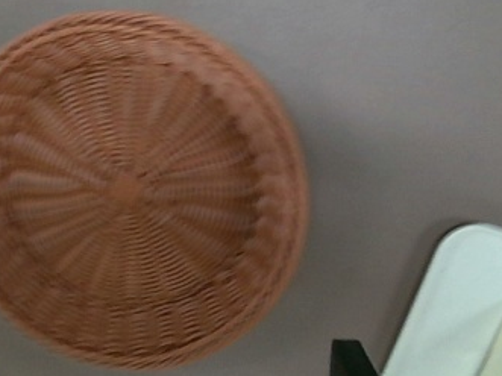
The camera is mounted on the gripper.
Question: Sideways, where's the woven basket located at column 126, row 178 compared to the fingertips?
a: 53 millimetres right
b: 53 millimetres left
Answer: b

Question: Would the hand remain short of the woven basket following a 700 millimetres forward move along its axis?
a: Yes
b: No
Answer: b

